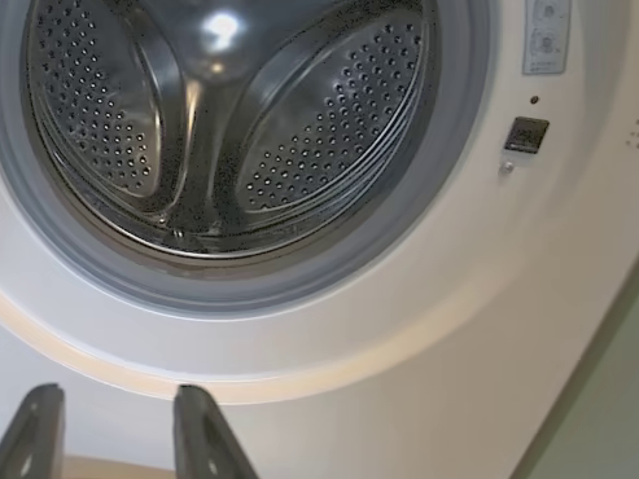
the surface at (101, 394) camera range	21 inches
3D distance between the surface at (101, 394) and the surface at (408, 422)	10 inches
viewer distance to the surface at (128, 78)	18 inches
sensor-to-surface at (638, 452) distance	23 inches
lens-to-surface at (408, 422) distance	22 inches
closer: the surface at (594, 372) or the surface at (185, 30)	The surface at (185, 30)
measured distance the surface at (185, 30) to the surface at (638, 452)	19 inches
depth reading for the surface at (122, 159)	19 inches
